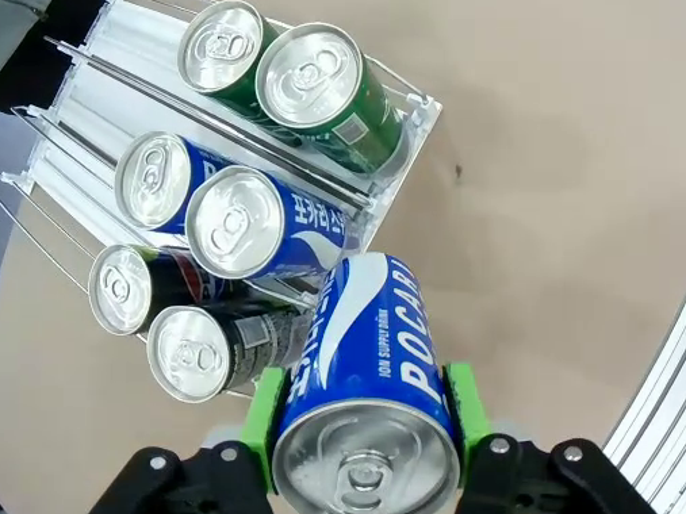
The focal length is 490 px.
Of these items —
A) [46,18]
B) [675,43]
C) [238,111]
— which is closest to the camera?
[238,111]

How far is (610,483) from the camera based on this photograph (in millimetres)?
85

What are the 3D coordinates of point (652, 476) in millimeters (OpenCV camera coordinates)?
(314, 231, 394)

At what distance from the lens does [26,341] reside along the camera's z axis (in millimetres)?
456

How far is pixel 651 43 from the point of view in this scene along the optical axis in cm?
29.0

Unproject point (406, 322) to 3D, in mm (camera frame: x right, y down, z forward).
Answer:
(20, 21, 152)

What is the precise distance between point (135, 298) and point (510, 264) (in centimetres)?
24.0

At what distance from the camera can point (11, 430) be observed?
18.38 inches

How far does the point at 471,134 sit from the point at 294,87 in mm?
161

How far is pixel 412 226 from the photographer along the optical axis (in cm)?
34.0

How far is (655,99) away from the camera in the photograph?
0.29 metres

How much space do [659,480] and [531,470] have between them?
1.462ft

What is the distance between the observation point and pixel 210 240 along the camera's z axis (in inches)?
8.75

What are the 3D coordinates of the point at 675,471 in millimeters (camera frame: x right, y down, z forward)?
(339, 227, 386)

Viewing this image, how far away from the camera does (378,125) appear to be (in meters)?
0.25

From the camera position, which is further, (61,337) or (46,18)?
(46,18)

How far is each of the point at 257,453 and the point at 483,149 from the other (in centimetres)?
27.5

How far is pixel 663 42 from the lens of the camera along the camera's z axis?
0.29 meters

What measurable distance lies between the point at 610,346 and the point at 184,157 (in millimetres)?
293

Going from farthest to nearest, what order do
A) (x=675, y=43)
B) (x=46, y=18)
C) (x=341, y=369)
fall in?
(x=46, y=18) → (x=675, y=43) → (x=341, y=369)

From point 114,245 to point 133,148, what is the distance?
6.0cm

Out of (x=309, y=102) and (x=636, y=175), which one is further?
(x=636, y=175)

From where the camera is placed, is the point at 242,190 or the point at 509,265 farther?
the point at 509,265
